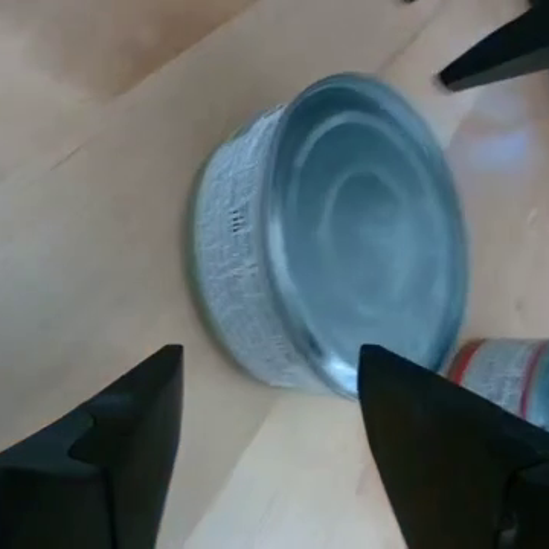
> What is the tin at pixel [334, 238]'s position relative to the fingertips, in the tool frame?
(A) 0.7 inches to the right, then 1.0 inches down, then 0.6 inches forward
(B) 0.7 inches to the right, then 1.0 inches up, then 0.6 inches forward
(B) 0.7 inches to the right, then 1.0 inches up, then 0.6 inches forward
